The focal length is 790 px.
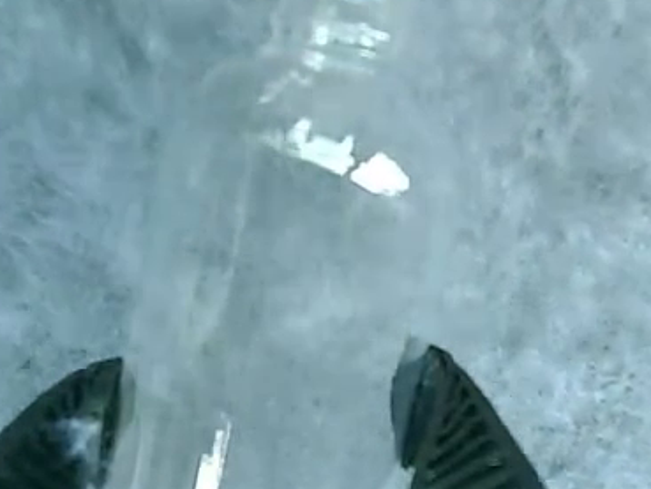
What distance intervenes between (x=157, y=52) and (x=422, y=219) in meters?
0.05

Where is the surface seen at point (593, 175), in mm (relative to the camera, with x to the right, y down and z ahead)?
(48, -12, 145)

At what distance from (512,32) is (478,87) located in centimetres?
1.0

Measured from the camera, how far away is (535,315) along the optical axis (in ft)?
0.50

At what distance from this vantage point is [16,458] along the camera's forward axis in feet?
0.31

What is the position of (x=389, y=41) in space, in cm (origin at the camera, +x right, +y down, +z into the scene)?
(1.0, -3.3, 13.0)

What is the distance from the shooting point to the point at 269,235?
129 millimetres

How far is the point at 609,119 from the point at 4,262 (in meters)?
0.11

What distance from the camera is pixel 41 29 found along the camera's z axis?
0.414 ft

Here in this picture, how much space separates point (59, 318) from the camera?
0.457 ft

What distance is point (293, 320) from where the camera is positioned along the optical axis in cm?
13.3

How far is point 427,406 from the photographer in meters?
0.11

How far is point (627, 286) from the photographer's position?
0.498 ft

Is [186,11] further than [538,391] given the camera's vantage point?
No

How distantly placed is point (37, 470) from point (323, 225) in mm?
58

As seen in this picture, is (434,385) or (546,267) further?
(546,267)

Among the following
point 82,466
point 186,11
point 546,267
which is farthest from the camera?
point 546,267
